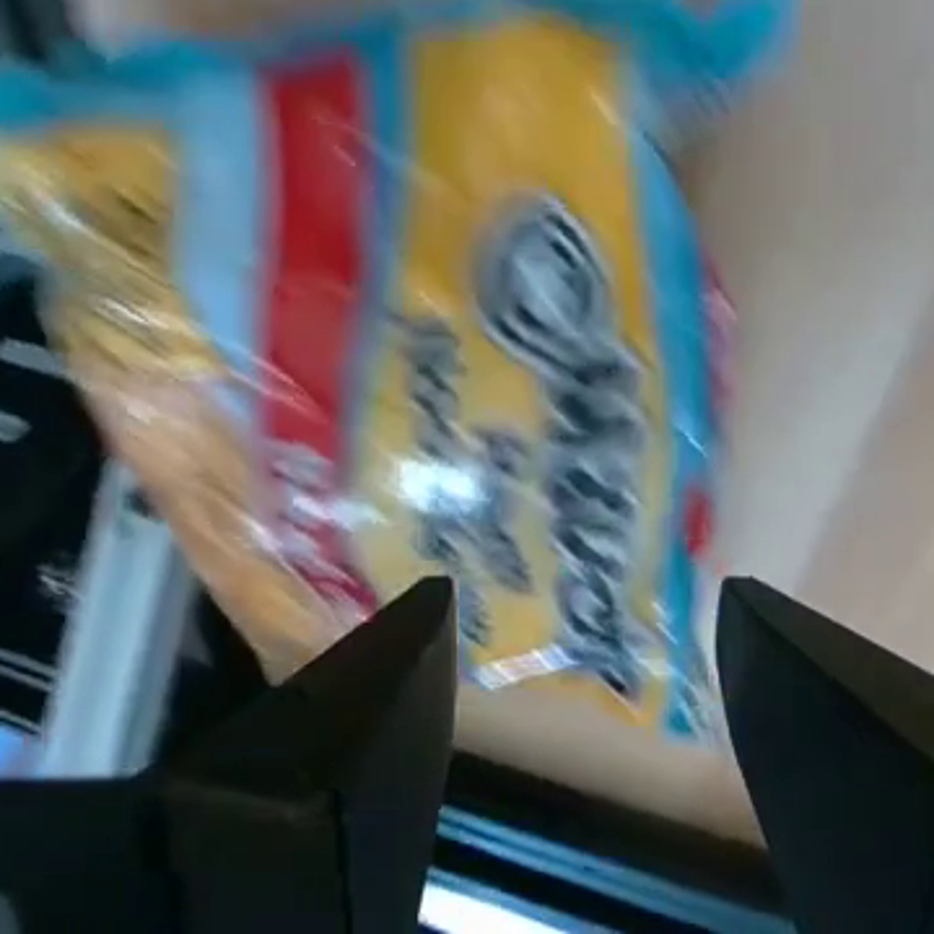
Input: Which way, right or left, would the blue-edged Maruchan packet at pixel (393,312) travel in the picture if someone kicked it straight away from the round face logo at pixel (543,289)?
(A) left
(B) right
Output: A
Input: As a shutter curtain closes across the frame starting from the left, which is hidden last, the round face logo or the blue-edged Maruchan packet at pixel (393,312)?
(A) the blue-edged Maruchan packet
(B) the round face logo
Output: B
